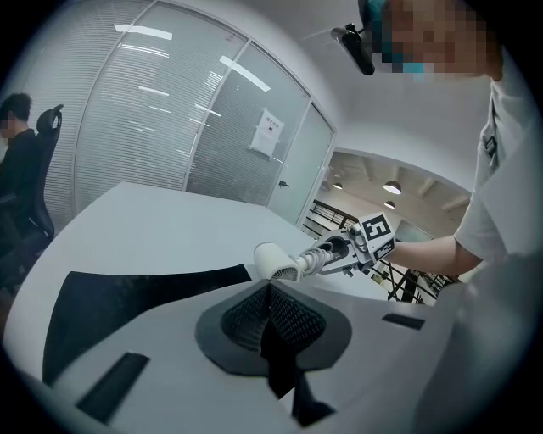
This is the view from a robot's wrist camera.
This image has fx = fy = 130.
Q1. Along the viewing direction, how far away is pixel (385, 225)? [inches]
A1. 8.4in

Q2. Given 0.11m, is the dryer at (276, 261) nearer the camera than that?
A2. nope

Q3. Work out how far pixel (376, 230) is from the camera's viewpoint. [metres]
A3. 0.225m

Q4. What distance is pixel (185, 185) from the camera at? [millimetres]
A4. 1041mm

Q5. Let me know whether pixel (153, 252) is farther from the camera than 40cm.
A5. nope

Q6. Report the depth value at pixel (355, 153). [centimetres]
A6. 199.4cm

